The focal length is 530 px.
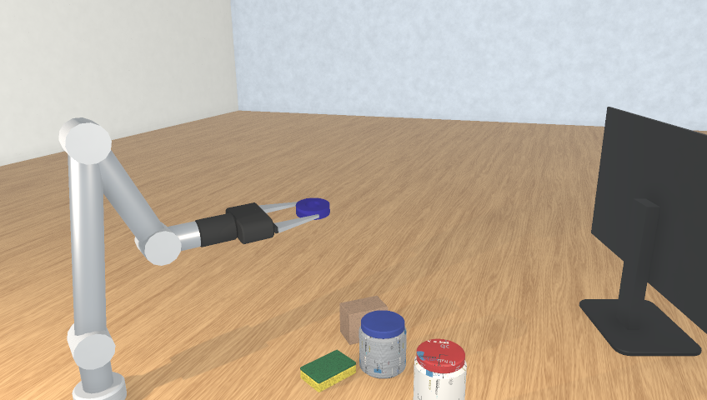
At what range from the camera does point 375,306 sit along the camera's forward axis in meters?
1.096

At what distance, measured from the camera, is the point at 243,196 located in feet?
6.910

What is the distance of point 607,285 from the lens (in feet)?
4.349

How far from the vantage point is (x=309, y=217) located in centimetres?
103.5

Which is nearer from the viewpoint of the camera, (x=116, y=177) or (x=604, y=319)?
(x=116, y=177)

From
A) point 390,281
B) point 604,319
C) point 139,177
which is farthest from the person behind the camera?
point 139,177

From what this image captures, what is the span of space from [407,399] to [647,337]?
53.3 cm

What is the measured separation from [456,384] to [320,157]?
81.59 inches

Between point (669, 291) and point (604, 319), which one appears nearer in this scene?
point (669, 291)

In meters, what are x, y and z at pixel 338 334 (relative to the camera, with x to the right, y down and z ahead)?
(-0.031, 0.285, 1.122)

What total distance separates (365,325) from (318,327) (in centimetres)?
21.2

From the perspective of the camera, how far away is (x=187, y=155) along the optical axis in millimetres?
2851

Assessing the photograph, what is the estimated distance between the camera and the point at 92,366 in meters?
0.865

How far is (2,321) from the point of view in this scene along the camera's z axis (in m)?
1.191

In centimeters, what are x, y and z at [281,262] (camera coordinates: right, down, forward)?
(-20.1, 17.6, 148.1)

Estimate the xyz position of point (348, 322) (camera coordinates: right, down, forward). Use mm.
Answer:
(-9, 248, 1069)

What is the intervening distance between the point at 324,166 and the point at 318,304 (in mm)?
1392

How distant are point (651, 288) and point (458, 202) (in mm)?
791

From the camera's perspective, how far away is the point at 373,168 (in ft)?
8.258

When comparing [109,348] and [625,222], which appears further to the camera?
[625,222]

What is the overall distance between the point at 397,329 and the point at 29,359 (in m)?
0.729

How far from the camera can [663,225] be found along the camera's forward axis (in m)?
1.020

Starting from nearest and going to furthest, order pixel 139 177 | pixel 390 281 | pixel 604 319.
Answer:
pixel 604 319, pixel 390 281, pixel 139 177
